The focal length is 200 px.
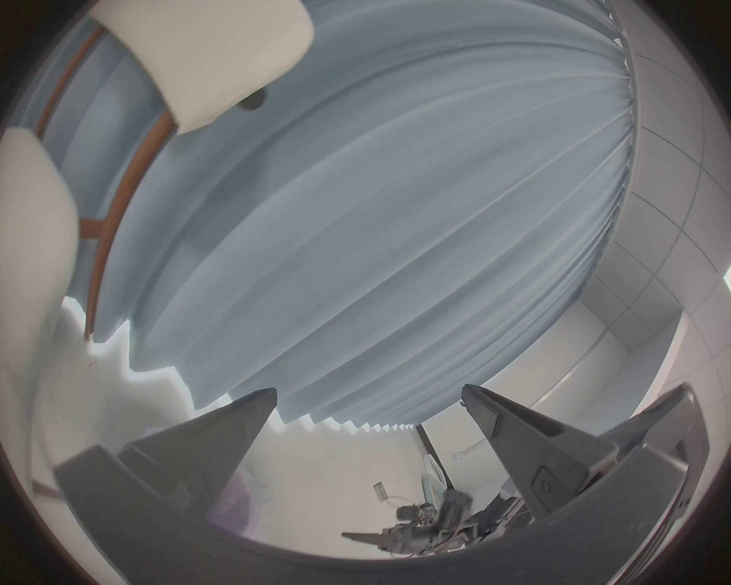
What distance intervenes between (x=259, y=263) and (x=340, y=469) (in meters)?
1.10

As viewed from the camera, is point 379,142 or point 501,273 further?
point 501,273

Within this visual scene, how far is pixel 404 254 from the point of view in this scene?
34.1 centimetres

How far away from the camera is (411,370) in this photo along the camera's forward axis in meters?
0.77

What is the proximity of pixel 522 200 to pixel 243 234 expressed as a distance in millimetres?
648

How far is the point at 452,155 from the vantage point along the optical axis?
1.048ft

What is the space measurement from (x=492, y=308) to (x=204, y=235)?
0.89 m

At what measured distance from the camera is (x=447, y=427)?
1976mm

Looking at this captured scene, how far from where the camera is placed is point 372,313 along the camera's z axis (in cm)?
47.1

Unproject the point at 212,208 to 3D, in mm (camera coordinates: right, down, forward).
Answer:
(-227, -125, 230)

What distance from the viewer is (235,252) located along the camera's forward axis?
0.843ft

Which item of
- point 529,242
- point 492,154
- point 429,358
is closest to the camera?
point 492,154

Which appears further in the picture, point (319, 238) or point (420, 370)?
point (420, 370)

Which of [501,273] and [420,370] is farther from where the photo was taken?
[420,370]

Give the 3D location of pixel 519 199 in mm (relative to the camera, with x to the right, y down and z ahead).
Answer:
(417, -256, 423)

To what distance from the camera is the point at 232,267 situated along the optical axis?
0.28m

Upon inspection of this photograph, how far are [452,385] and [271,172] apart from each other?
153.3 cm

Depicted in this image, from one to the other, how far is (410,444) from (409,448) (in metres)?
0.11

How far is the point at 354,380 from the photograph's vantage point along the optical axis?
2.054 feet

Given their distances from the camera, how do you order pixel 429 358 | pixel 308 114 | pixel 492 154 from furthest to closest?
pixel 429 358, pixel 492 154, pixel 308 114

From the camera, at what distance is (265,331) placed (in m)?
0.36

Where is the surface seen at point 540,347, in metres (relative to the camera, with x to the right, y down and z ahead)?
(2.070, 0.651, 1.825)

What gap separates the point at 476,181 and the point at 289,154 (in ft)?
1.10
